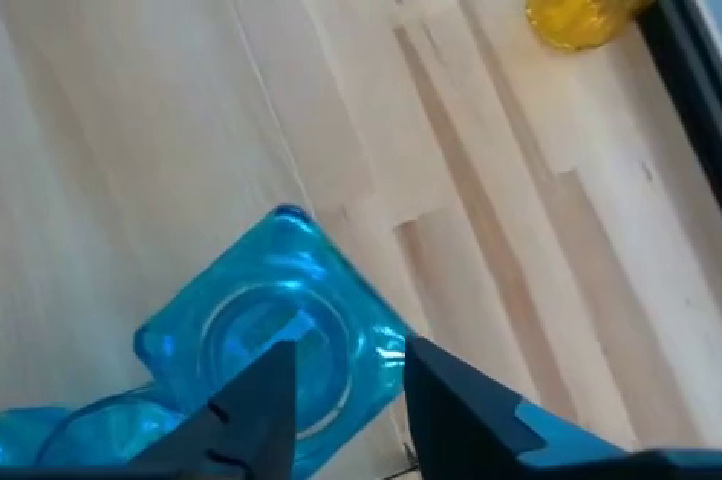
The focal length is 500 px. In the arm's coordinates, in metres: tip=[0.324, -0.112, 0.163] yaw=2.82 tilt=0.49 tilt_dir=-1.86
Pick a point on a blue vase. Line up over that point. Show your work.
Blue vase: at (280, 291)
Spot straight below the gripper: (328, 349)
Error right in the picture ~ -0.017 m
Error up in the picture ~ 0.017 m
Picture right, in the arm's axes = (cos(yaw), sin(yaw)) = (cos(2.82), sin(2.82)) = (-0.949, 0.316)
Picture up, in the arm's axes = (-sin(yaw), cos(yaw)) = (-0.316, -0.949)
Move = error right * picture right + error up * picture up = -0.017 * (-0.949, 0.316) + 0.017 * (-0.316, -0.949) = (0.011, -0.022) m
New position = tip + move = (0.324, -0.112) + (0.011, -0.022) = (0.335, -0.134) m
Length of the move = sqrt(0.011**2 + (-0.022)**2) = 0.025 m
Already lined up (within 0.02 m)? 0.025 >= 0.02, so no
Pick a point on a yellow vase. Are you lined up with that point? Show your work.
Yellow vase: at (575, 23)
Spot straight below the gripper: (328, 349)
Error right in the picture ~ 0.141 m
Error up in the picture ~ 0.184 m
Picture right, in the arm's axes = (cos(yaw), sin(yaw)) = (cos(2.82), sin(2.82)) = (-0.949, 0.316)
Picture up, in the arm's axes = (-sin(yaw), cos(yaw)) = (-0.316, -0.949)
Move = error right * picture right + error up * picture up = 0.141 * (-0.949, 0.316) + 0.184 * (-0.316, -0.949) = (-0.192, -0.130) m
New position = tip + move = (0.324, -0.112) + (-0.192, -0.130) = (0.132, -0.242) m
Length of the move = sqrt((-0.192)**2 + (-0.130)**2) = 0.232 m
Lined up (within 0.02 m)? 0.232 >= 0.02, so no
